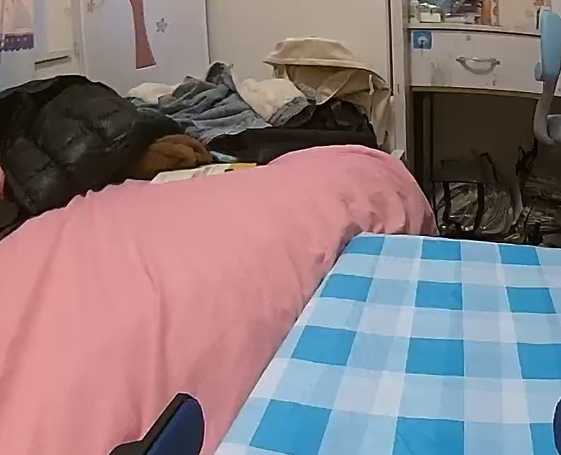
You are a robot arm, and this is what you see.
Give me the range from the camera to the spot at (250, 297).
47.8 cm

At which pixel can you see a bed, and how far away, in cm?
(61, 311), 45.5 cm

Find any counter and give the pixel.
(472, 354)

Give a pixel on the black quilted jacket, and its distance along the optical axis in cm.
(61, 134), 92.8 cm

